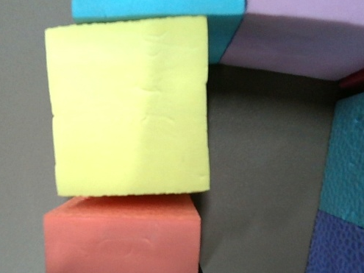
- Give an estimate of the distance between the yellow foam cube at (131, 106) and the small matte red-orange foam cube at (121, 271). Use millimeters. Leave out the unit.
= 61
- Let's figure out how wide the yellow foam cube at (131, 106) is. Use millimeters. Leave out the unit.
= 56
